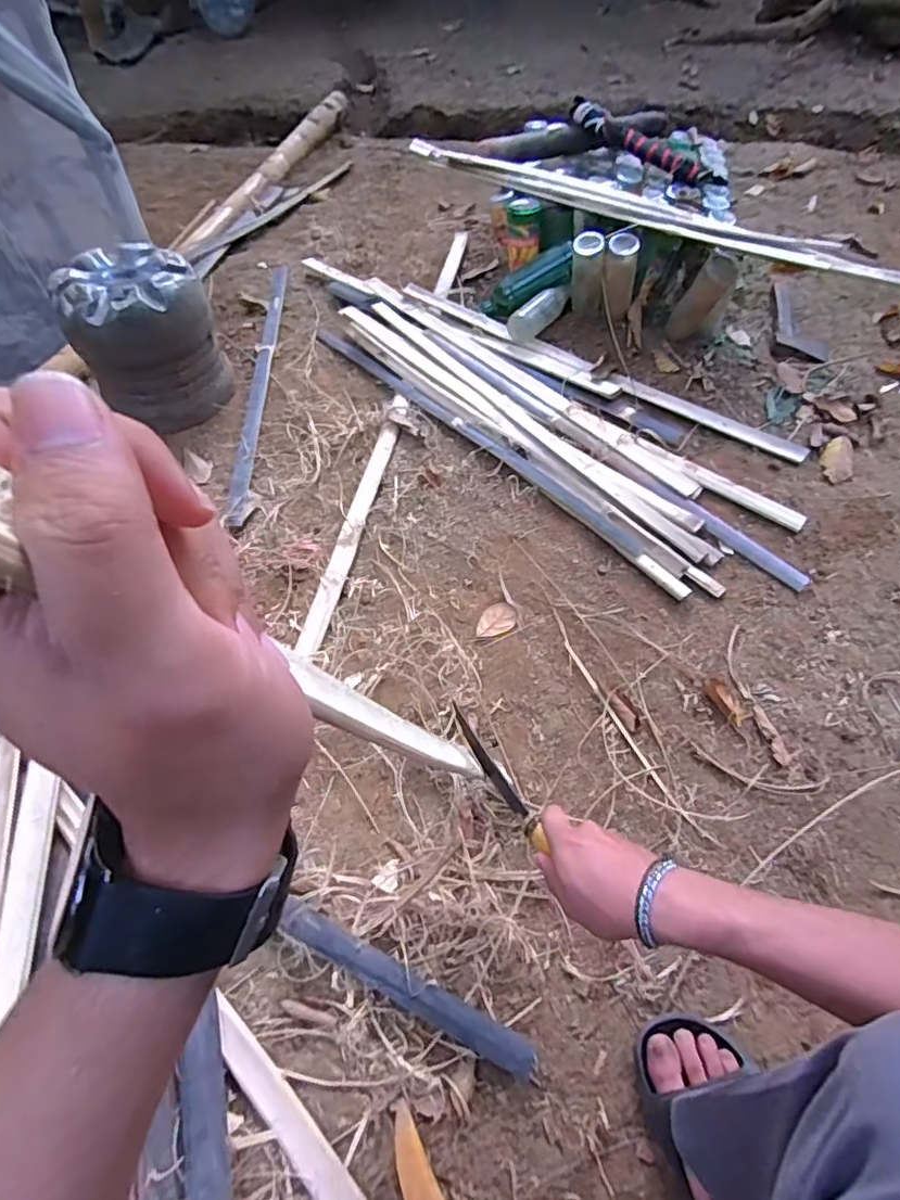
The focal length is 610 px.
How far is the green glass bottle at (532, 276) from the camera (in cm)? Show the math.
Edges: (481, 309), (572, 258)
Actual span ≈ 22.2 cm
Span in pixels = √((572 - 481)² + (309 - 258)²) = 104 px
Depth = focal length × actual span / span in pixels = 610 × 22.2 / 104 = 130.2 cm
